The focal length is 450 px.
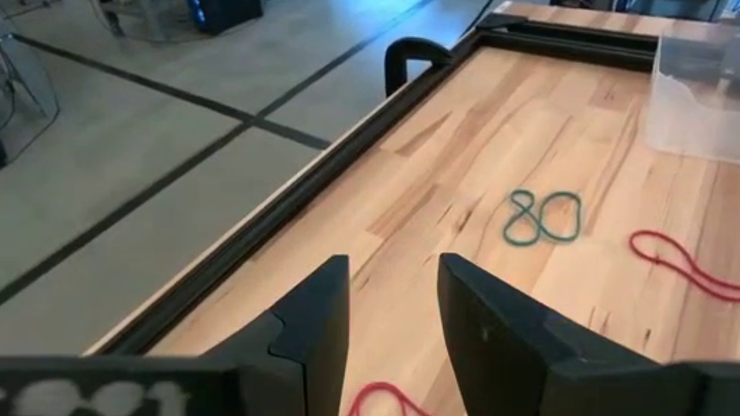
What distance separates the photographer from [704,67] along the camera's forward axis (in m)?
0.553

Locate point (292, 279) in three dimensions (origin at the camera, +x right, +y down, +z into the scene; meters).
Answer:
(-0.068, 0.062, 0.393)

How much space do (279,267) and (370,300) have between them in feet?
0.300

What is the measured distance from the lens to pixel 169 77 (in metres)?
2.695

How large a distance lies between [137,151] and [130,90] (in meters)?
0.719

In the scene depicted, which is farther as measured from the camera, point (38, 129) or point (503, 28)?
point (38, 129)

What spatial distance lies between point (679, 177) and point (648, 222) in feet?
0.252

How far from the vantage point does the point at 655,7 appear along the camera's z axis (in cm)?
212.3

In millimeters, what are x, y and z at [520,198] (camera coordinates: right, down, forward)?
(144, -9, 439)

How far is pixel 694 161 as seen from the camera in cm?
45.4

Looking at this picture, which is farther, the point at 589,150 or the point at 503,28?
the point at 503,28

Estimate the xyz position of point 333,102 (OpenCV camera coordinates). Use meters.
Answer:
(-0.191, -0.539, 2.295)

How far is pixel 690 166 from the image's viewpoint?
0.449 meters

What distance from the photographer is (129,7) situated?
3138 mm

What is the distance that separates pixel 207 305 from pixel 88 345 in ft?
4.136

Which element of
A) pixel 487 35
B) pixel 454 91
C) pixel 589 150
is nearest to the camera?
pixel 589 150

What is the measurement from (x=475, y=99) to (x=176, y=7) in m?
3.488

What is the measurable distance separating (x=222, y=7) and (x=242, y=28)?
185 mm

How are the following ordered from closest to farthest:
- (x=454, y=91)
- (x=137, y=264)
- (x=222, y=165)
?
(x=454, y=91)
(x=137, y=264)
(x=222, y=165)

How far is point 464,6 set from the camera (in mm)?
3052

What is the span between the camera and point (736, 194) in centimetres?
41.5

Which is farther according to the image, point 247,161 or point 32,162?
point 32,162

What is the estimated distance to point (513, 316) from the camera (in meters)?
0.074
